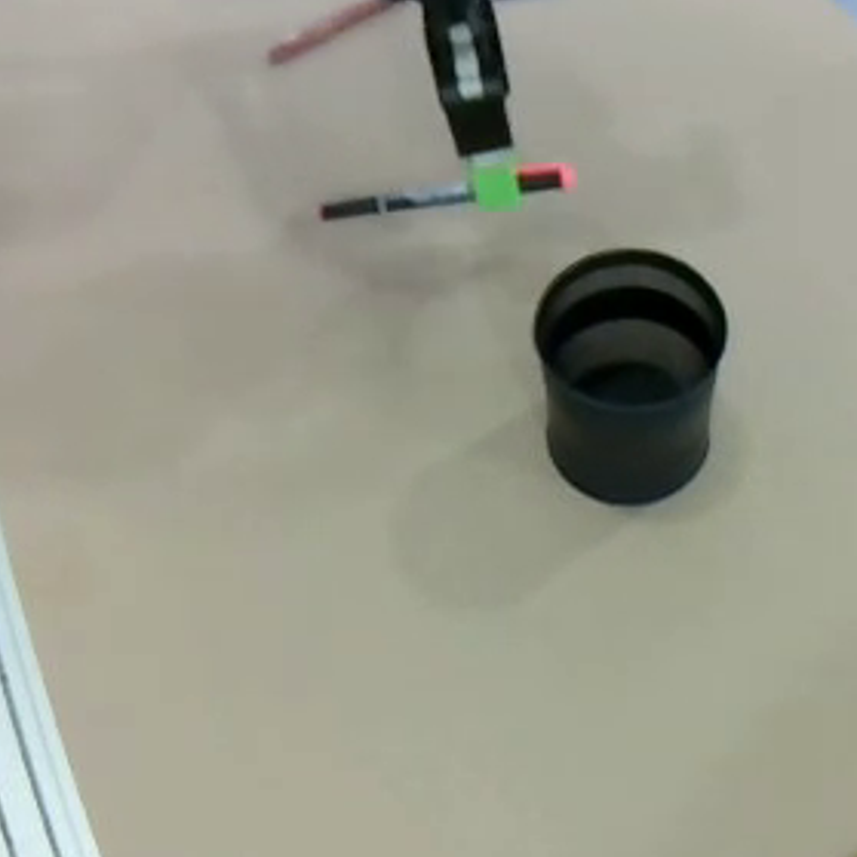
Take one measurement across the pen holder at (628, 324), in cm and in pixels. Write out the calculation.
True span ≈ 12.1 cm
Edge pixels: (631, 250), (631, 505)
Span in the image = 505 - 250 = 255 px
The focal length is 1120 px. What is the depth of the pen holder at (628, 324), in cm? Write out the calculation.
Distance from the camera = focal length × true span / span in the image = 1120 × 12.1 / 255 = 53.1 cm
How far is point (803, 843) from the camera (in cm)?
48.5
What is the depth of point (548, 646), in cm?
52.1
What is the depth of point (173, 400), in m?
0.574
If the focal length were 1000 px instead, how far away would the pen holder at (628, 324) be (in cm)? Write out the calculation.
Distance from the camera = focal length × true span / span in the image = 1000 × 12.1 / 255 = 47.5 cm
